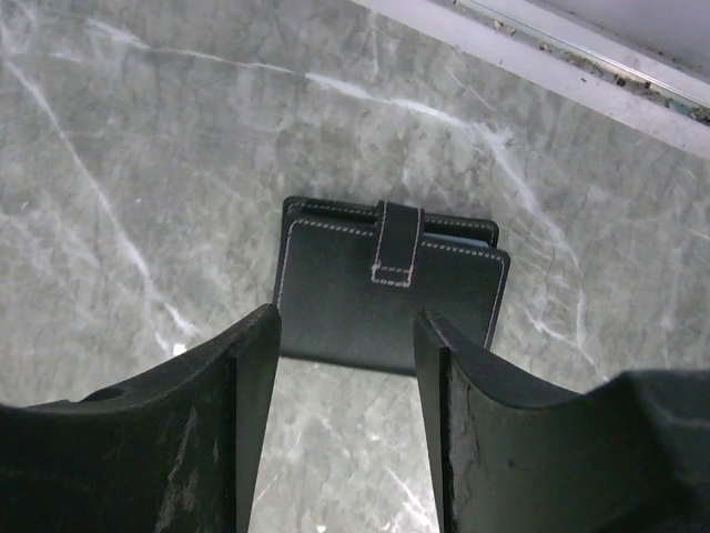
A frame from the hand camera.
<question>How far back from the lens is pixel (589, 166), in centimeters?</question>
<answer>It's roughly 21.2 cm from the lens.</answer>
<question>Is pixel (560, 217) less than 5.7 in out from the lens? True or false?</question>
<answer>False</answer>
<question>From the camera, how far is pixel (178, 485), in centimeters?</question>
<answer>Pixel (178, 485) sits about 7.4 cm away.</answer>
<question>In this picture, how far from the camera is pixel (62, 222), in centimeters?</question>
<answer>22.3 cm.</answer>
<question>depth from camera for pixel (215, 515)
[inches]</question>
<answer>Somewhere near 3.6 in.</answer>
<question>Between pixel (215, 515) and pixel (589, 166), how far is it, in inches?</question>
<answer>It comes to 8.3 in.</answer>
